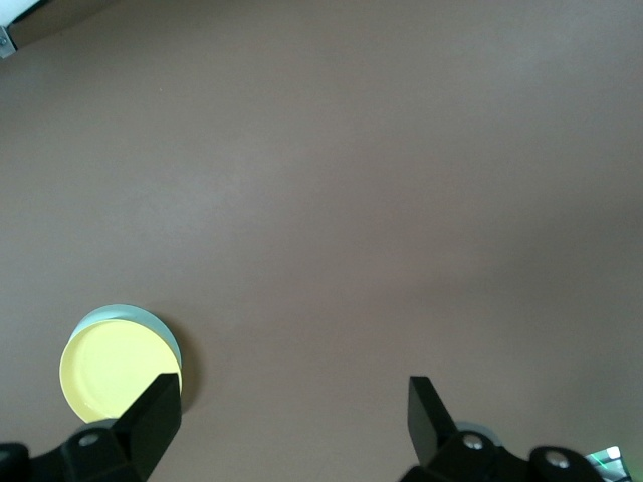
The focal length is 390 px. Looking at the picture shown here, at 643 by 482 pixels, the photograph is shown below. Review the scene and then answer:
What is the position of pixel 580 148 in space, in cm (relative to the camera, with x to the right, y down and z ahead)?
(34.8, -12.8, 52.3)

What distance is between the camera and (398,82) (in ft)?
1.73

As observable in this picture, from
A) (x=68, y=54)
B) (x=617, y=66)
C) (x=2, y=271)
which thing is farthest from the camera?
(x=2, y=271)

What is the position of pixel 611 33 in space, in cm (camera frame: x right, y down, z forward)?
(37.4, -27.2, 50.2)

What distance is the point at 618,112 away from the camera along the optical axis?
514 mm

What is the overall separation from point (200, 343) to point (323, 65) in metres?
0.45

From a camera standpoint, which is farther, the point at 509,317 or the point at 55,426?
the point at 55,426

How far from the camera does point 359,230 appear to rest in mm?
557

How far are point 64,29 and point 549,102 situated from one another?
0.68 metres

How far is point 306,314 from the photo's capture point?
58.1 cm

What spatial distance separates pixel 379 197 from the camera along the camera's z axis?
0.55 meters

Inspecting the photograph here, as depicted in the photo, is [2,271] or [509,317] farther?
[2,271]

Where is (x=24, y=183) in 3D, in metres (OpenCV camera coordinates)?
(-0.454, -0.090, 0.583)

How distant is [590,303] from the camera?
21.61 inches

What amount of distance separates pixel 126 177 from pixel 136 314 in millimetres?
208

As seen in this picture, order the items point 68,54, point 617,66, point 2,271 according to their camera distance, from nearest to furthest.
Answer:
point 617,66 < point 68,54 < point 2,271

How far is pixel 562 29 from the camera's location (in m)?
0.51

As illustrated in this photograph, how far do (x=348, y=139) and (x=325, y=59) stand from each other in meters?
0.11

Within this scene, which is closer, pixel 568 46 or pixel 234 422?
pixel 568 46

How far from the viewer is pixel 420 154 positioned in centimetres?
53.8

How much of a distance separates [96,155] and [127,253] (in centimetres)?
15.2

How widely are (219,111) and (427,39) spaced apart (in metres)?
0.30

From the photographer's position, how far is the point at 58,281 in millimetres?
603
